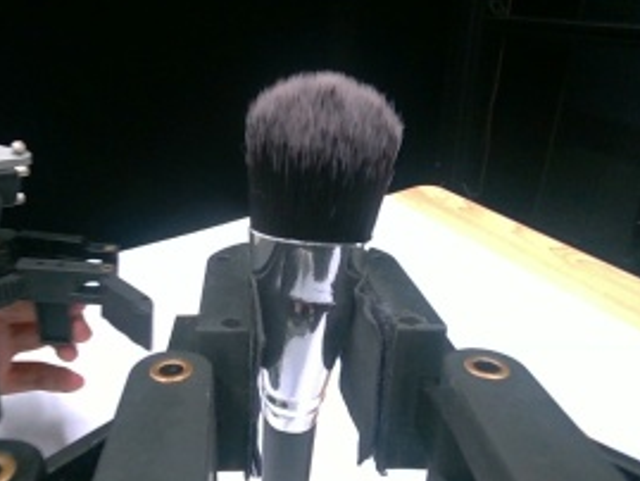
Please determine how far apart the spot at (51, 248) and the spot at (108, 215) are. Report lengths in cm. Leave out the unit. 71.5
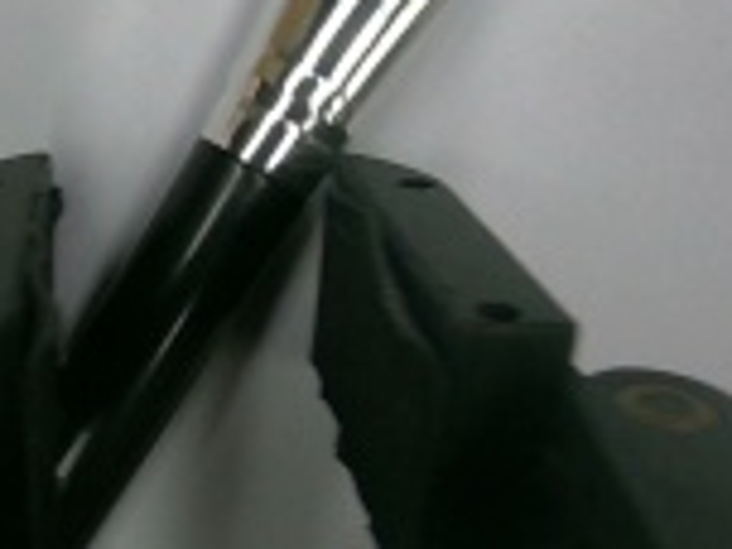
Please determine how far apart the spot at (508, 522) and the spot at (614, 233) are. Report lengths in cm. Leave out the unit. 4.3
